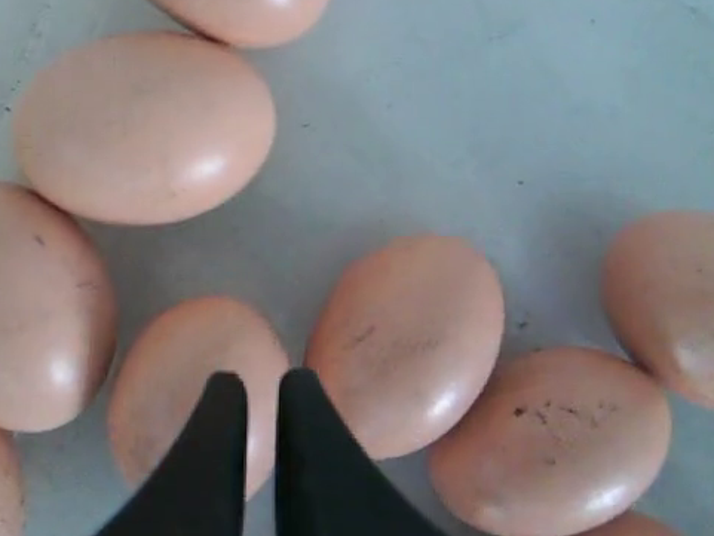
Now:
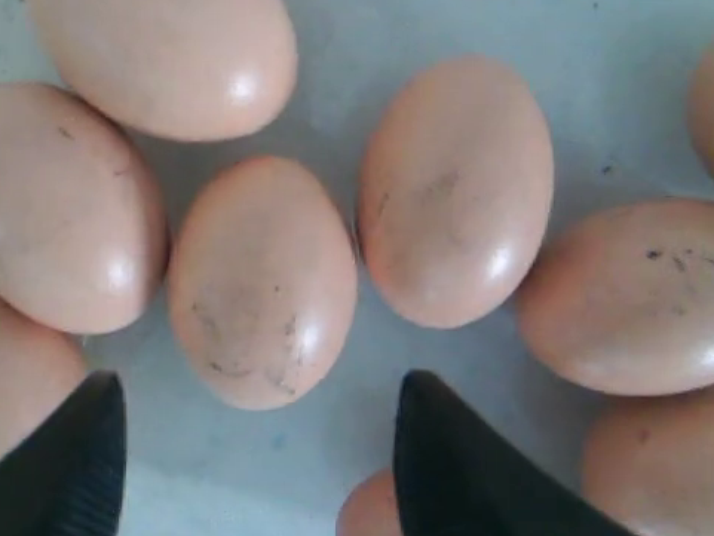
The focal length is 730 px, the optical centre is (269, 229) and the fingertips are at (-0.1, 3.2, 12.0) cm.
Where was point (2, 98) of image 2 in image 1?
out of view
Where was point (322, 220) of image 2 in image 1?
[269, 359]
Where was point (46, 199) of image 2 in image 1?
[7, 301]
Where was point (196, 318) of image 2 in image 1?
[132, 426]
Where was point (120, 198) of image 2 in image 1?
[78, 308]
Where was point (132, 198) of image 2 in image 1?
[89, 310]
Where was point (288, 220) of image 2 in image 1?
[236, 354]
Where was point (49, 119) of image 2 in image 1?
[26, 225]
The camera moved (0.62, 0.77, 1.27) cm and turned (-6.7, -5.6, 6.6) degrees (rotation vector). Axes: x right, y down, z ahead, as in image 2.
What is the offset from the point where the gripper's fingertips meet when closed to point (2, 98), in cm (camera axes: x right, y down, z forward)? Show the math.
Match in image 1: out of view, so can't triangulate
Depth by eye ≈ 14.9 cm
Right of the camera = (x − centre x) × depth ÷ focal length = (2 − 269) × 14.9 ÷ 730 = -5.4 cm
Down from the camera = (y − centre y) × depth ÷ focal length = (98 − 229) × 14.9 ÷ 730 = -2.7 cm
Offset = (right, down, depth) − fingertips = (-5.4, -2.7, 14.9) − (-0.1, 3.2, 12.0) = (-5.3, -5.9, 2.9) cm
Is that point where the fingertips would close? no
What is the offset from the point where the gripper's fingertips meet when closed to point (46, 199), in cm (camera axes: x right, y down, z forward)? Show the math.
Match in image 1: (7, 301)
Lens distortion: small
Corrected for the turn = (7, 301) rotated by (6.7, 5.6, -6.6) degrees = (91, 239)
Disparity in x = 91 − 46 = 45 px
Pixels from centre = 91 − 269 = -178 px
Depth = (focal length × move right − pixels from centre × move ahead) ÷ disparity = (730 × 0.62 − (-178) × 1.27) ÷ 45 = (452.6 − (-226.06)) ÷ 45 = 678.66 ÷ 45 = 15.1 cm
Right of the camera = (x − centre x) × depth ÷ focal length = (46 − 269) × 15.1 ÷ 730 = -4.6 cm
Down from the camera = (y − centre y) × depth ÷ focal length = (199 − 229) × 15.1 ÷ 730 = -0.6 cm
Offset = (right, down, depth) − fingertips = (-4.6, -0.6, 15.1) − (-0.1, 3.2, 12.0) = (-4.5, -3.8, 3.1) cm
Is that point where the fingertips would close? no
